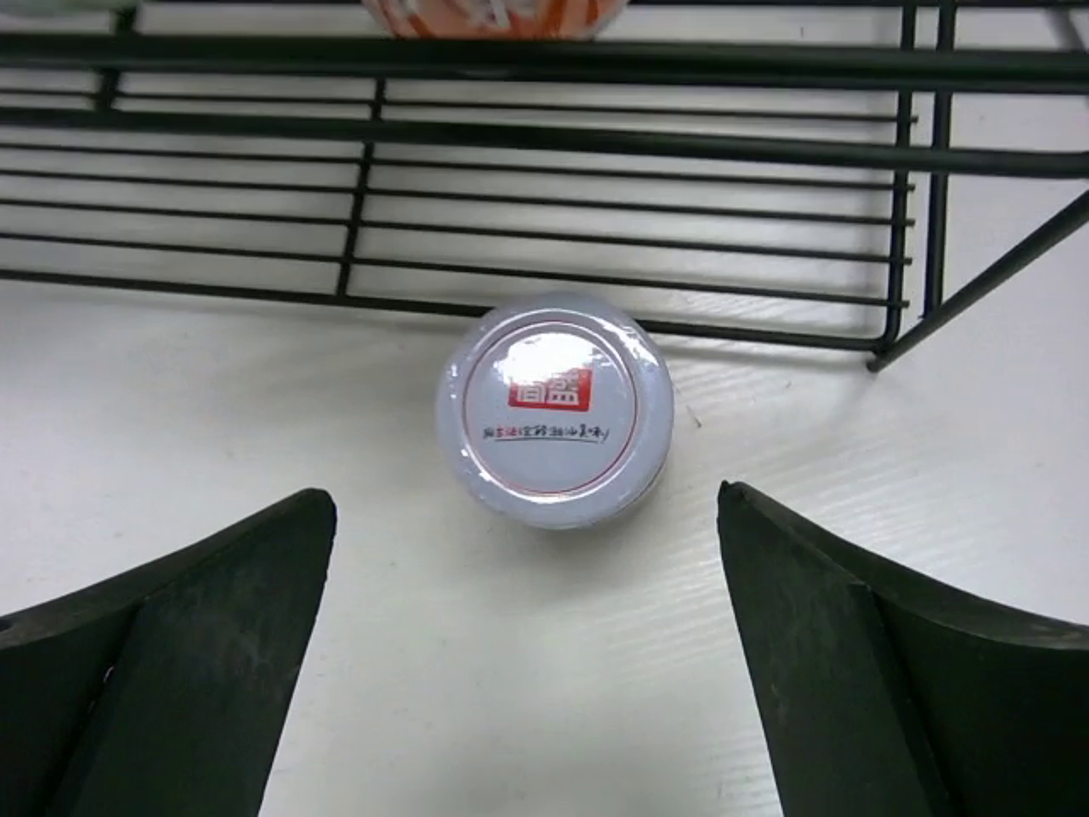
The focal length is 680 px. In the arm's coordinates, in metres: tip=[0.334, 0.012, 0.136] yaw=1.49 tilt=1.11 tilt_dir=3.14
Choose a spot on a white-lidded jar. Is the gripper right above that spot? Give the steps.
White-lidded jar: at (553, 407)
Going straight down, the gripper lands at: (540, 507)
Error right in the picture ≈ 0.004 m
Error up in the picture ≈ 0.024 m
Picture right, in the arm's axes = (cos(yaw), sin(yaw)) = (cos(1.49), sin(1.49)) = (0.081, 0.997)
Picture up, in the arm's axes = (-sin(yaw), cos(yaw)) = (-0.997, 0.081)
Move = error right × picture right + error up × picture up = 0.004 × (0.081, 0.997) + 0.024 × (-0.997, 0.081) = (-0.024, 0.006) m
Goal = tip + move = (0.334, 0.012) + (-0.024, 0.006) = (0.310, 0.018) m
Distance to move = √((-0.024)² + 0.006²) = 0.025 m
Lined up (within 0.02 m)? 0.025 ≥ 0.02, so no
